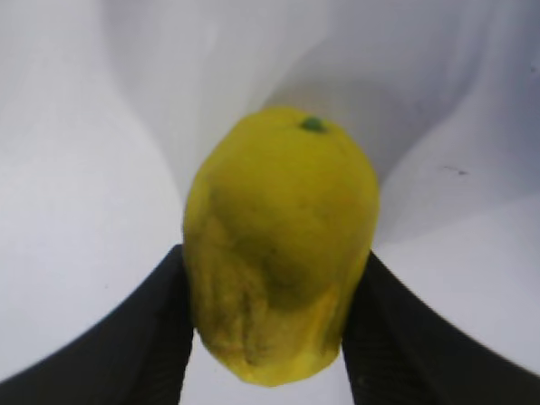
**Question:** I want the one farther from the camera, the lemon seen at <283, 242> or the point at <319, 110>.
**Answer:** The point at <319, 110>

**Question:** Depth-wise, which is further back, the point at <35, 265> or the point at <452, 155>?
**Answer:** The point at <35, 265>

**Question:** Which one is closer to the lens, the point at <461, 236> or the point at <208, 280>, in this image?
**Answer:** The point at <208, 280>

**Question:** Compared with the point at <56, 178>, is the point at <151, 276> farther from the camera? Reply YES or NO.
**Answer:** NO

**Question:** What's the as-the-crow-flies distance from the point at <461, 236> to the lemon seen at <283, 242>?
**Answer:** 2.9 in

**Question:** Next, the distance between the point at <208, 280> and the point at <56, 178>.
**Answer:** 2.4 in

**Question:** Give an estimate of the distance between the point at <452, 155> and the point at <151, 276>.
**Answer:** 3.2 in

